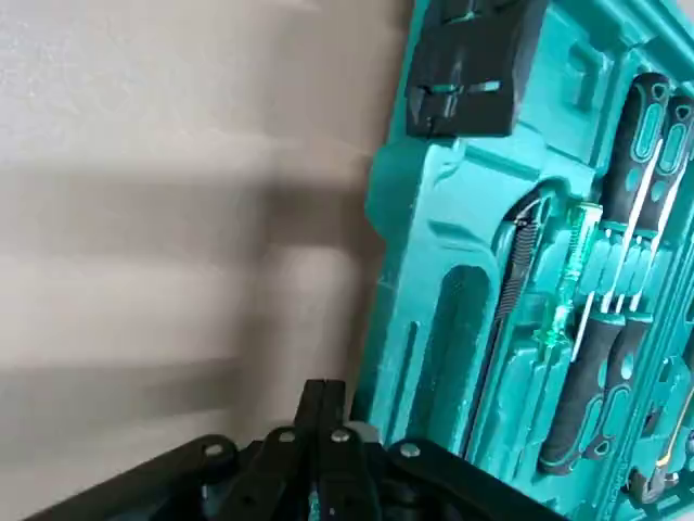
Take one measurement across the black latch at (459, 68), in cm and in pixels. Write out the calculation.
Physical span ≈ 3.6 cm
Edge pixels: (411, 68), (530, 68)
Span in pixels = 530 - 411 = 119 px
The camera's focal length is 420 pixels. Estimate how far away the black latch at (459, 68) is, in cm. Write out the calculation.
Distance = focal length · physical span / span in pixels = 420 · 3.6 / 119 = 12.7 cm
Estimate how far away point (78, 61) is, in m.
0.124
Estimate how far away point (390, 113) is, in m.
0.180
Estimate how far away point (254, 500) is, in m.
0.078
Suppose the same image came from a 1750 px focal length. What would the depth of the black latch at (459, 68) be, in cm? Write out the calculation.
Distance = focal length · physical span / span in pixels = 1750 · 3.6 / 119 = 52.9 cm
